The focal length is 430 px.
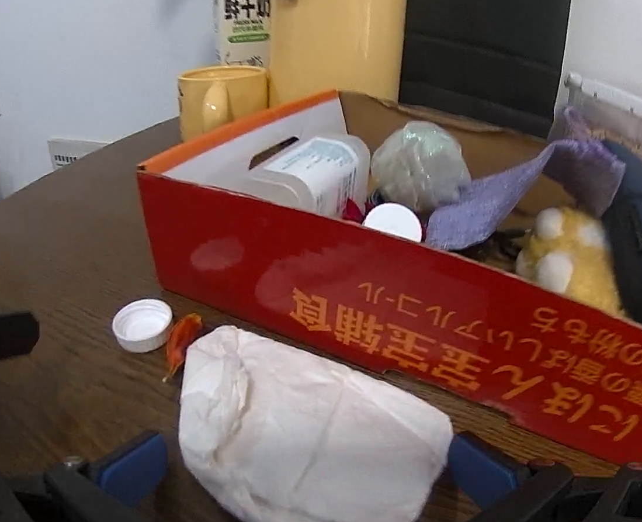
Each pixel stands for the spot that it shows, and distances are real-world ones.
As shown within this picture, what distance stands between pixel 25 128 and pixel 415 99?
123.7 cm

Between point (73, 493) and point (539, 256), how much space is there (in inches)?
8.92

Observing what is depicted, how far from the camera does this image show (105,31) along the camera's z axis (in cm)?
80.6

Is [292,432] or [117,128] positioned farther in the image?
[117,128]

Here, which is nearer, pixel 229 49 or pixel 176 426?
pixel 176 426

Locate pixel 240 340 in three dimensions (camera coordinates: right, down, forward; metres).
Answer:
(-0.034, 0.033, 0.178)

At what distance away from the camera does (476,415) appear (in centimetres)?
16.5

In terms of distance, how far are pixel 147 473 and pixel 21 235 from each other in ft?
0.923

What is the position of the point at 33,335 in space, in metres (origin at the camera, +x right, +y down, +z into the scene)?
(-0.119, 0.026, 0.149)

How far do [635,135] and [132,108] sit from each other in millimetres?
939

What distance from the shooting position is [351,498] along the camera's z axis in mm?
123

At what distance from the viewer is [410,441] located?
0.409ft

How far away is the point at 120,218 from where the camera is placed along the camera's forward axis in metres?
0.305

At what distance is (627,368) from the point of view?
12.1 cm

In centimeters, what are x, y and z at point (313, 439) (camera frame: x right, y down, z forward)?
(-0.2, 5.5, 12.7)

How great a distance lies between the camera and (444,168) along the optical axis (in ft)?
0.881

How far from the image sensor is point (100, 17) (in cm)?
79.2

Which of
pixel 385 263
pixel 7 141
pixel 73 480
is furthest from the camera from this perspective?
pixel 7 141

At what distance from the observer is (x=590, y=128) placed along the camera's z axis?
0.403 m

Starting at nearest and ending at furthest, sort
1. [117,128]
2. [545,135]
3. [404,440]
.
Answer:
[404,440] < [545,135] < [117,128]

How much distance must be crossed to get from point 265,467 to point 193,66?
31.87 inches

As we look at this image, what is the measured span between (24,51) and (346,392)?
4.531 ft

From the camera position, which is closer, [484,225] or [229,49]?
[484,225]
